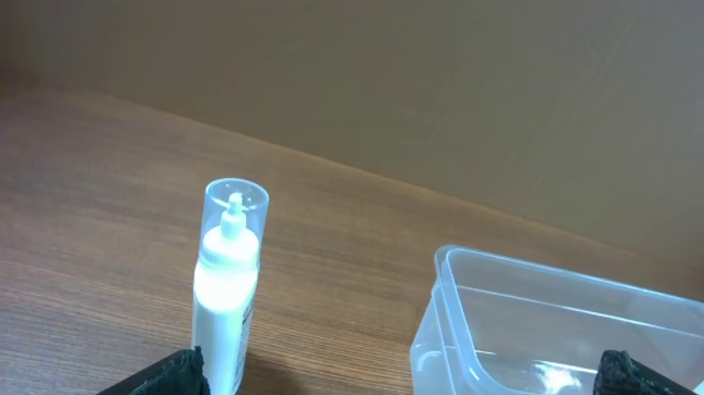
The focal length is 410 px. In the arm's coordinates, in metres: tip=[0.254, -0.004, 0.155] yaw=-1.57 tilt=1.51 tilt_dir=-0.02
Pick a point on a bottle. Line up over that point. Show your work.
Bottle: pixel (227, 301)
Spot straight below the gripper: below the picture
Gap right in the picture ≈ -0.063 m
Gap up in the picture ≈ 0.086 m
Picture right, in the arm's axes = (cos(yaw), sin(yaw)) = (cos(-1.57), sin(-1.57)) = (0.001, -1.000)
Picture up, in the arm's axes = (-sin(yaw), cos(yaw)) = (1.000, 0.001)
Move = gap right × picture right + gap up × picture up = -0.063 × (0.001, -1.000) + 0.086 × (1.000, 0.001) = (0.086, 0.063) m
Target = tip + move = (0.254, -0.004) + (0.086, 0.063) = (0.340, 0.059) m
Length of the move = √(0.086² + 0.063²) = 0.107 m
Lined up before moving (within 0.02 m)? 0.107 ≥ 0.02, so no
